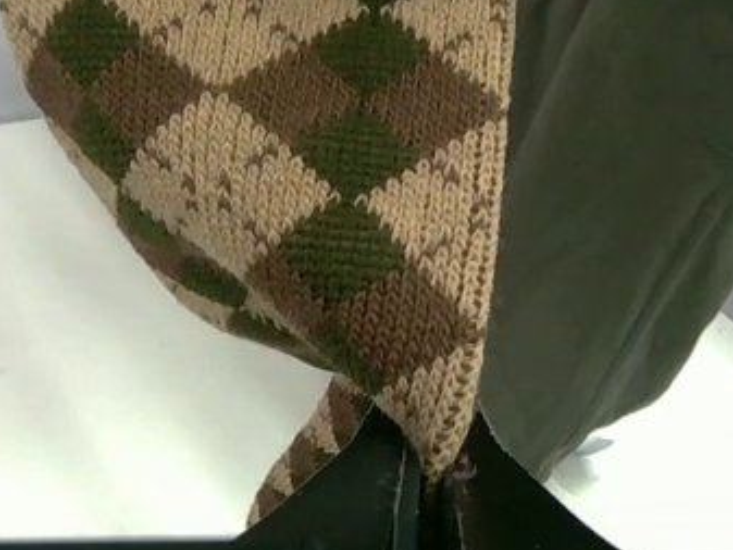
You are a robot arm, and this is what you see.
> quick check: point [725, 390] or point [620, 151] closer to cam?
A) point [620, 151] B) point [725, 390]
A
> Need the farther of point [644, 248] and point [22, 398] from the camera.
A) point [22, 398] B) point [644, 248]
A
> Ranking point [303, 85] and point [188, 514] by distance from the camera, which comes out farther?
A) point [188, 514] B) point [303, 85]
A
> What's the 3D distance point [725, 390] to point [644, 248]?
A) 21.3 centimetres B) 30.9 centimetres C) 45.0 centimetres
B
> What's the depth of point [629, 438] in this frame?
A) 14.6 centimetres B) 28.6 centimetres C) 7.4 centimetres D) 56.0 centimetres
D
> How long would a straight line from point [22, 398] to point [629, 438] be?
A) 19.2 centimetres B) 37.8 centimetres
B
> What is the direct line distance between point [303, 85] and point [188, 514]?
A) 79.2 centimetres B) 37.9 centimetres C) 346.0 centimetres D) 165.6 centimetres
B
